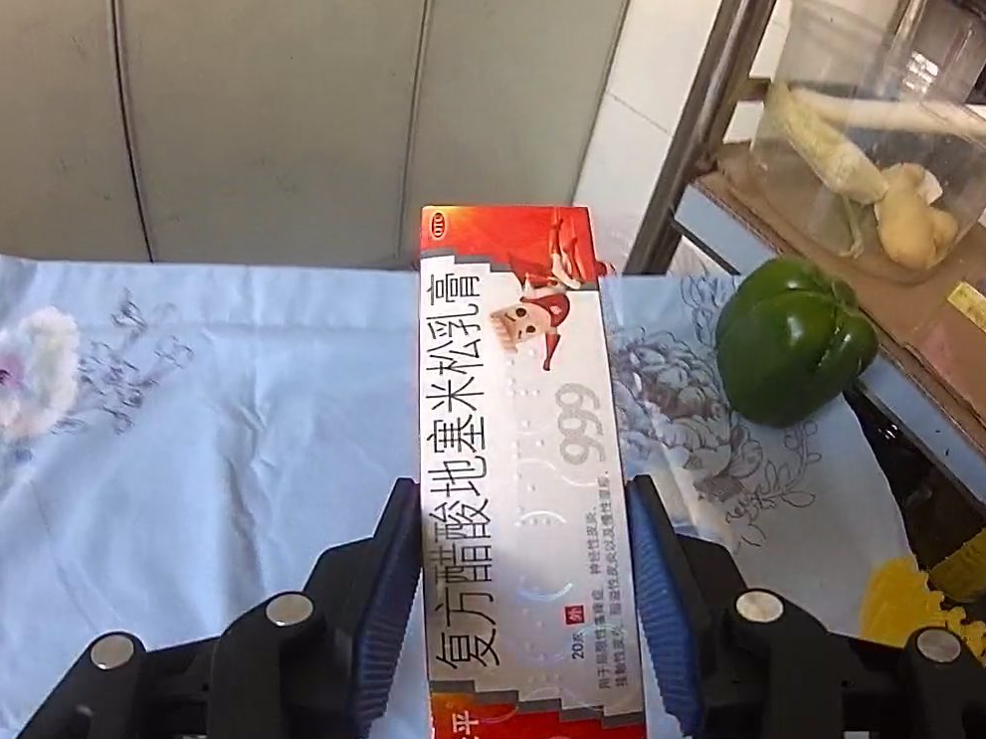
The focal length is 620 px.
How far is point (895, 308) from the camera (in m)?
0.381
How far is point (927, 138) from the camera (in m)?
0.400
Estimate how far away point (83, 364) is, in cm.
25.6
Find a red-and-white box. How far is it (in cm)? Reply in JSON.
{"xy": [533, 650], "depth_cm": 10.0}
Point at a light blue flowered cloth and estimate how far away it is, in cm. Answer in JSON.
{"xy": [158, 445], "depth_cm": 24.3}
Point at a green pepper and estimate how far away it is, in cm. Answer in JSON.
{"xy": [793, 336], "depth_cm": 28.5}
